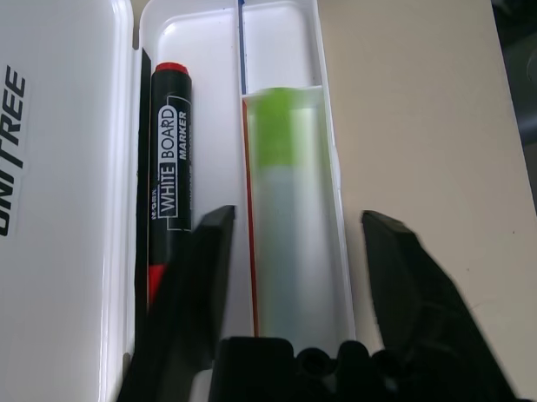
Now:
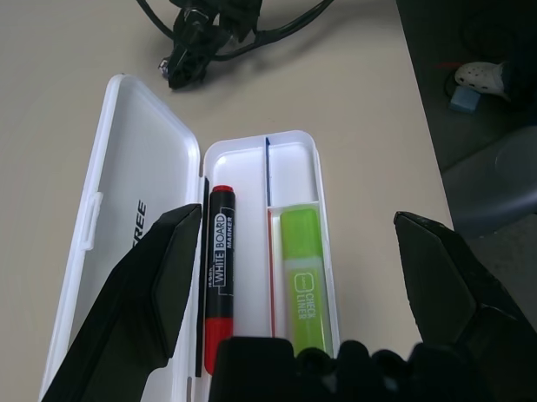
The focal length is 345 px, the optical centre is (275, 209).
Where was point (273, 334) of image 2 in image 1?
[253, 286]
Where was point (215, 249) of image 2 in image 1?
[161, 161]
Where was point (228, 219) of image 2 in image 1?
[181, 114]
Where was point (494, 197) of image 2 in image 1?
[521, 106]
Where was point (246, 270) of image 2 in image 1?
[210, 192]
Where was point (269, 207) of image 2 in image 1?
[245, 95]
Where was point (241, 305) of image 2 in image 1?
hidden
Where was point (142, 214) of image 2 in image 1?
[18, 93]
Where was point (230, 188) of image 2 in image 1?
[183, 68]
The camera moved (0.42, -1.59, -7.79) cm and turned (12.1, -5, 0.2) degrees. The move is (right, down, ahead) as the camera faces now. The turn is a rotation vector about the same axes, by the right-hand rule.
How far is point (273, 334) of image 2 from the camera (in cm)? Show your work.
In image 1: (253, 286)
Lens distortion: small
Without the rotation = (253, 286) rotated by (-12.1, 5, -0.2) degrees = (283, 367)
Disparity in y = 367 − 334 = 33 px
Pixels from centre = 367 − 209 = 158 px
Depth = (focal length × move down − pixels from centre × move ahead) ÷ disparity = (345 × (-1.59) − 158 × (-7.79)) ÷ 33 = (-548.55 − (-1230.82)) ÷ 33 = 682.27 ÷ 33 = 20.7 cm
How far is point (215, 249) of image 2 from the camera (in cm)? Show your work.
In image 1: (161, 161)
Lens distortion: small
Without the rotation = (161, 161) rotated by (-12.1, 5, -0.2) degrees = (194, 235)
Disparity in x = 194 − 215 = -21 px
Pixels from centre = 194 − 275 = -81 px
Depth = (focal length × move right − pixels from centre × move ahead) ÷ disparity = (345 × 0.42 − (-81) × (-7.79)) ÷ (-21) = (144.9 − 630.99) ÷ (-21) = -486.09 ÷ (-21) = 23.1 cm
